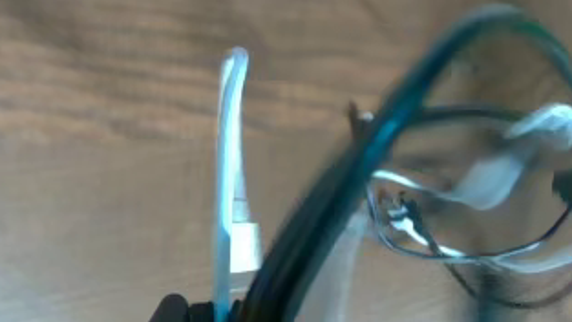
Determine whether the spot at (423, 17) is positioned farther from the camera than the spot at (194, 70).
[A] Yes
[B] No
[A]
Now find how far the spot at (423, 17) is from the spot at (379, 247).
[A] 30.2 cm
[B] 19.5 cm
[B]
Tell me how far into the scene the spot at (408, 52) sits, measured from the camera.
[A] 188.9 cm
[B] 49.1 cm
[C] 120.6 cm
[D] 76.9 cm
[B]
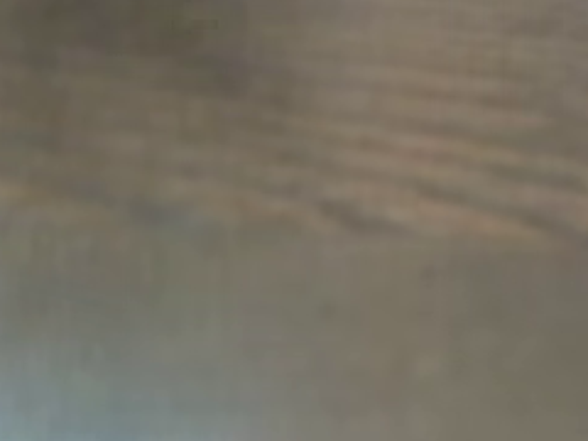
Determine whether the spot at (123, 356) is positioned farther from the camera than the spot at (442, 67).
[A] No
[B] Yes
[A]
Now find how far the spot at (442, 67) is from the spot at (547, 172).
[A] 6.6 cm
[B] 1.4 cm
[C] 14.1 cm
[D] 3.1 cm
[A]
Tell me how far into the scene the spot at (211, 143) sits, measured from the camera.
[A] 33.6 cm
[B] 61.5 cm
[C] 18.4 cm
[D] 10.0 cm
[A]
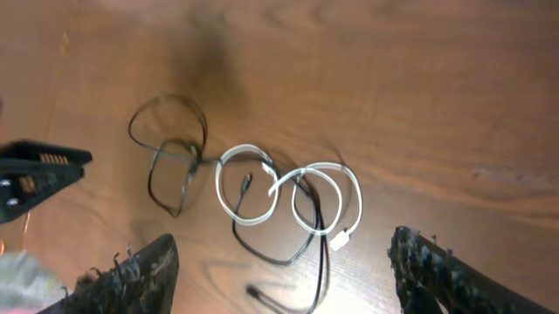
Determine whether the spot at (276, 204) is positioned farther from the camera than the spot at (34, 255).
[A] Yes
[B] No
[B]
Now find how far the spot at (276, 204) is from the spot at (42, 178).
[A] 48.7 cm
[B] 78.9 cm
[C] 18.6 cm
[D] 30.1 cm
[D]
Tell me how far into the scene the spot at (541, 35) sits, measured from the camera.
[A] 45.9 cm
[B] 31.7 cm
[B]
